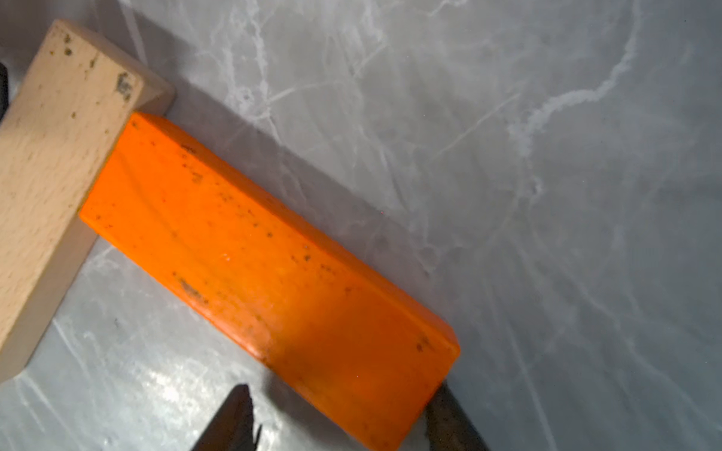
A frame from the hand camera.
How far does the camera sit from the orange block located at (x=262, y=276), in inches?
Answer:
3.7
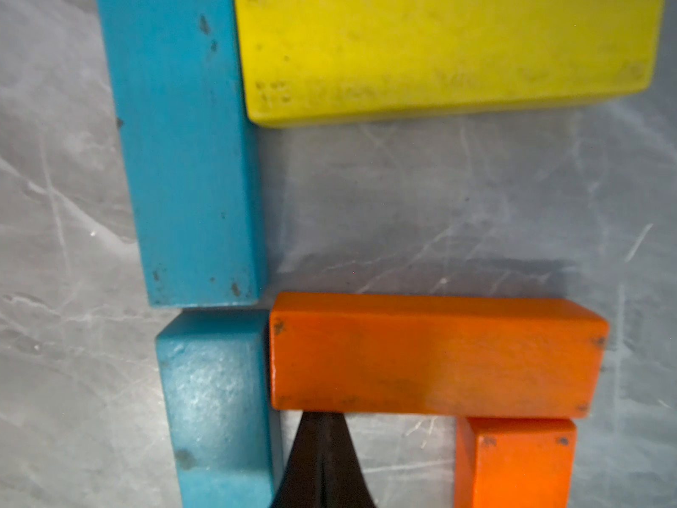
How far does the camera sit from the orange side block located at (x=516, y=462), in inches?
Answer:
3.5
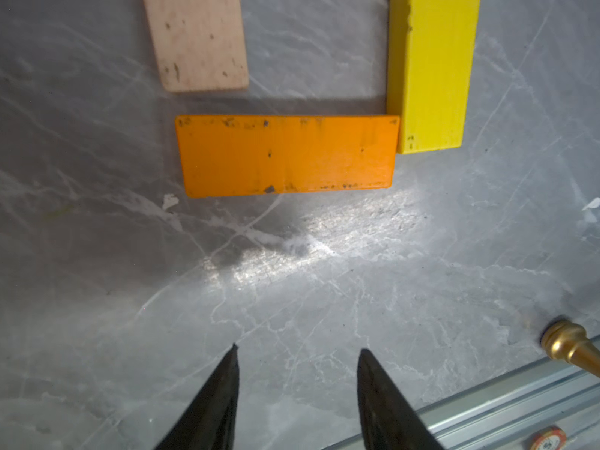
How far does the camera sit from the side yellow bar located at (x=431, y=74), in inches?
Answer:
3.9
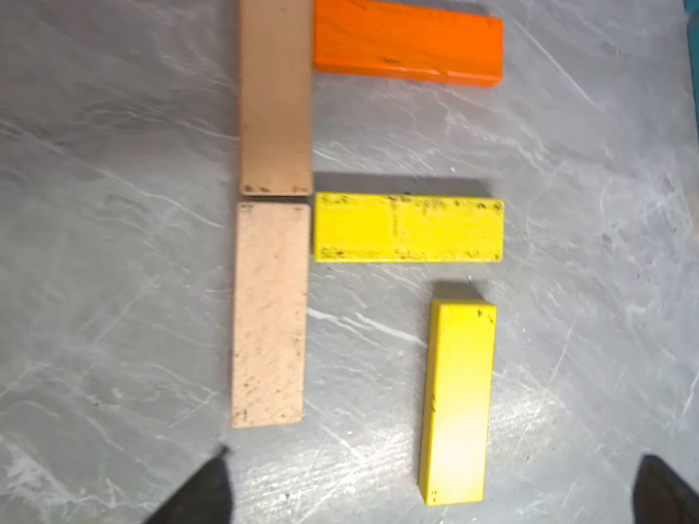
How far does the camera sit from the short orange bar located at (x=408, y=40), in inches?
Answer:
7.9
